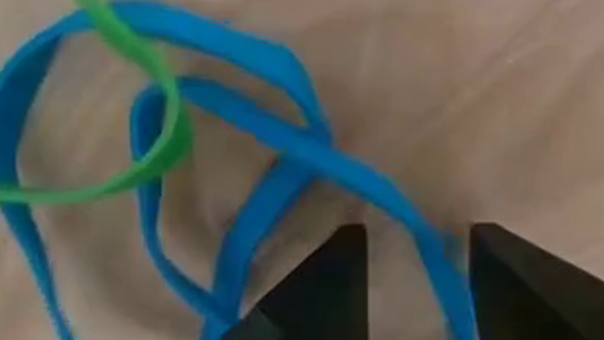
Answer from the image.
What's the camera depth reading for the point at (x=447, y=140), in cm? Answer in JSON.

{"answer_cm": 10.3}

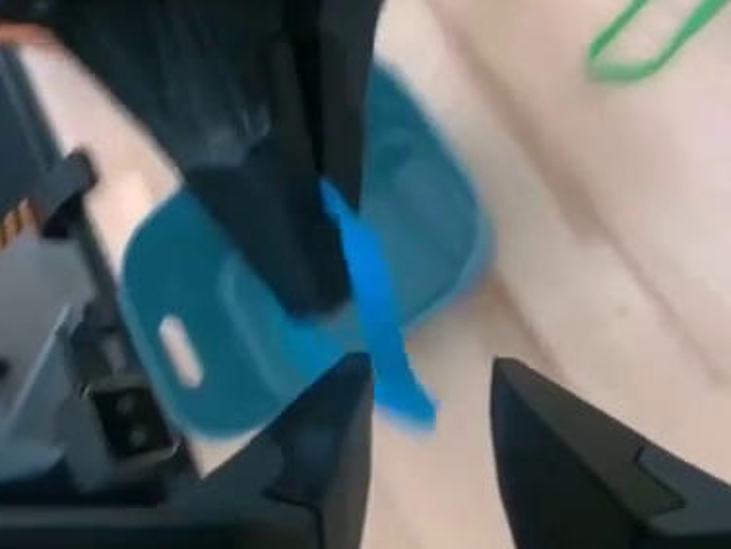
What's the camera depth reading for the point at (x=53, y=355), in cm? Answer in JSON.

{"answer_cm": 144.5}

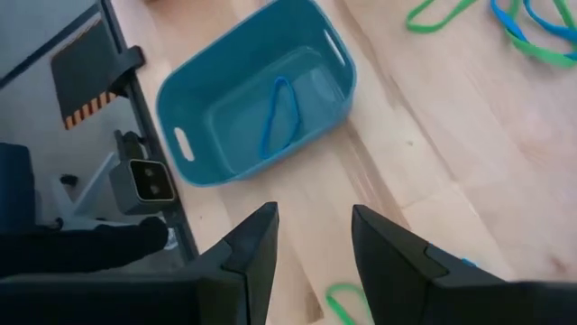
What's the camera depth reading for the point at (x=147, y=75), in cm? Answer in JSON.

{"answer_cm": 33.1}

